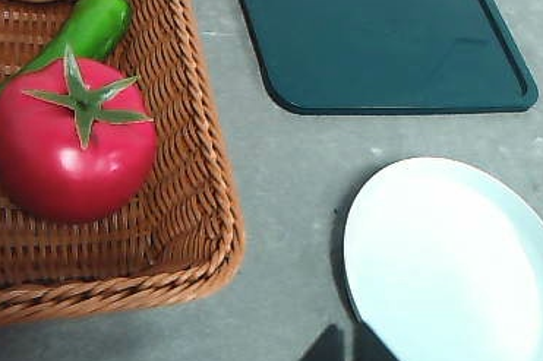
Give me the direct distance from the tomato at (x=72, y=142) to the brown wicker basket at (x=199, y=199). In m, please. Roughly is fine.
0.07 m.
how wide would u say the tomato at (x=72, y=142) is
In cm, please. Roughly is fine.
8 cm.
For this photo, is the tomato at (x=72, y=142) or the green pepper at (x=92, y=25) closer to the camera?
The tomato.
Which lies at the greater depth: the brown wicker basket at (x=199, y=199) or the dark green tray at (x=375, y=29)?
The dark green tray.
